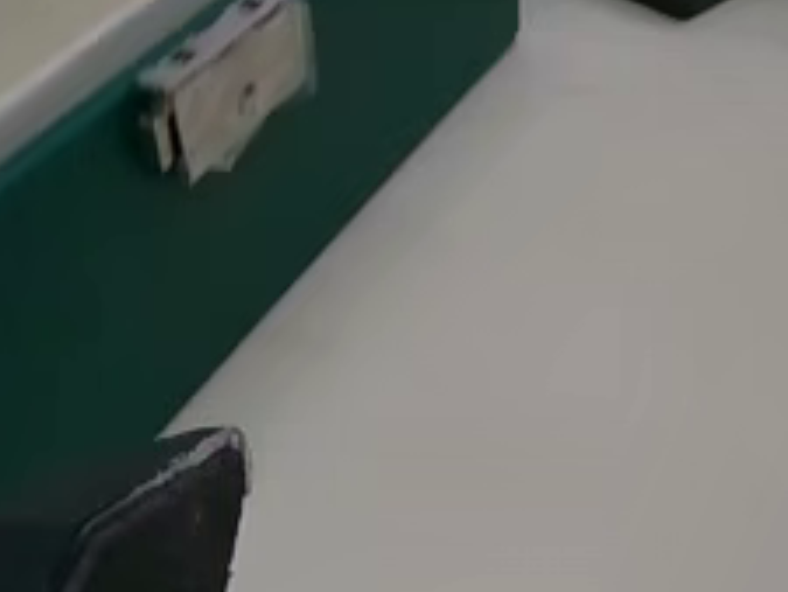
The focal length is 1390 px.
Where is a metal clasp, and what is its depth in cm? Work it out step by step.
Pixel: (208, 96)
Endpoints: (196, 36), (262, 123)
Span in the image = √((262 − 196)² + (123 − 36)²) = 109 px
Real span ≈ 1.6 cm
Distance from the camera = focal length × real span ÷ span in the image = 1390 × 1.6 ÷ 109 = 20.4 cm
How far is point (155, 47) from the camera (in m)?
0.192
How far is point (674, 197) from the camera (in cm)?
26.4
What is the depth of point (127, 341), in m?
0.197
